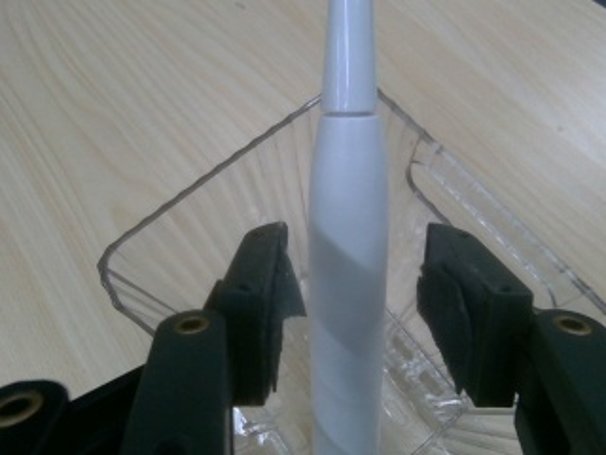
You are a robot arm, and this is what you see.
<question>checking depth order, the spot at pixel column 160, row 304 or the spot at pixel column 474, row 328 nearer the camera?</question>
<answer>spot at pixel column 474, row 328</answer>
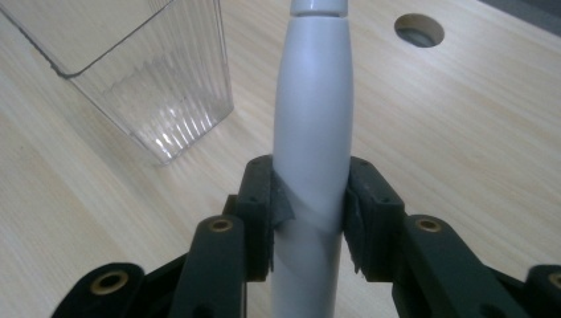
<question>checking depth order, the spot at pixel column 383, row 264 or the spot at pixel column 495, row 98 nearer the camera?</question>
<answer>spot at pixel column 383, row 264</answer>
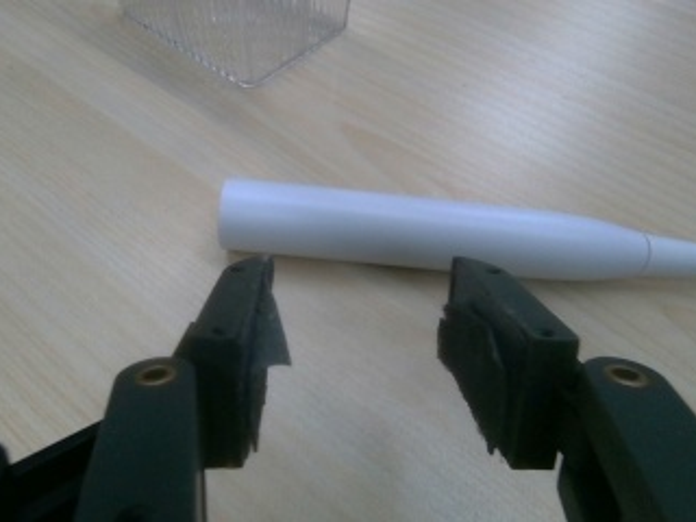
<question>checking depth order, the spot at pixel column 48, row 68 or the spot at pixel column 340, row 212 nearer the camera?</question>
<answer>spot at pixel column 340, row 212</answer>
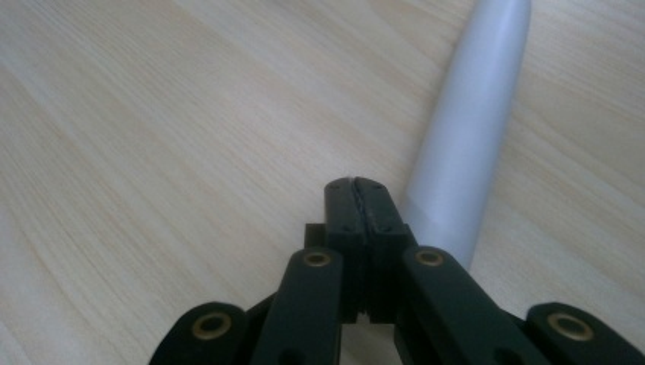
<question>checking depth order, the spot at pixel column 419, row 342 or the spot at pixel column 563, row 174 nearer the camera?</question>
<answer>spot at pixel column 419, row 342</answer>
